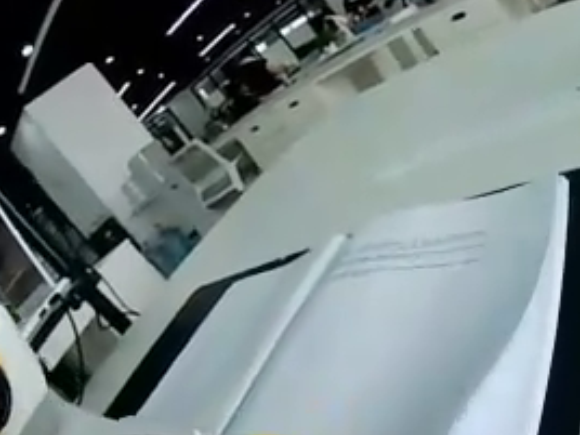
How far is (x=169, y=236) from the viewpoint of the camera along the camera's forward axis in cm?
421.2

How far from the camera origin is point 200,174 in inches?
137.45

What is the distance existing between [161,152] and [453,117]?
367.4cm

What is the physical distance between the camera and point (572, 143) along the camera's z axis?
287mm

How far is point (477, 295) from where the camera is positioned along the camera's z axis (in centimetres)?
21.2

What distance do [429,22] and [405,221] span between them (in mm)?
2177

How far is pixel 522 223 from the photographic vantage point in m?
0.239

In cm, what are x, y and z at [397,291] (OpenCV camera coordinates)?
(6.2, 4.2, 25.8)

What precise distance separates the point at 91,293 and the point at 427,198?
0.637m

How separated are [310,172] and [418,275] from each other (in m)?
0.466

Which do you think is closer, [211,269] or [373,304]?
[373,304]

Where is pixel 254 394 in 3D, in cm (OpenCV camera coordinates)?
(-2.3, 10.8, 26.6)

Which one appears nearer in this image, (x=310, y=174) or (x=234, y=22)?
(x=310, y=174)

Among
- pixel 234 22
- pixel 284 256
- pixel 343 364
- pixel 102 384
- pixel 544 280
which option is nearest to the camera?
pixel 544 280

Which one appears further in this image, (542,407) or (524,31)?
(524,31)

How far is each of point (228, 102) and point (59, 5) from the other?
93.40 inches

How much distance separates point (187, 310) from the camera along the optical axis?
55.0 centimetres

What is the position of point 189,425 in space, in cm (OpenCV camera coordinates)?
(-7.4, 14.3, 29.4)

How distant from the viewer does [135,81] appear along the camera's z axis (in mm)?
5454

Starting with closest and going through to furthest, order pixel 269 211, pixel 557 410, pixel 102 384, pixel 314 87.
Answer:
1. pixel 557 410
2. pixel 102 384
3. pixel 269 211
4. pixel 314 87

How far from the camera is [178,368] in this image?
0.409 m

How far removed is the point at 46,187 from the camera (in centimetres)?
462.9

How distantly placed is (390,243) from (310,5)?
572.0 centimetres
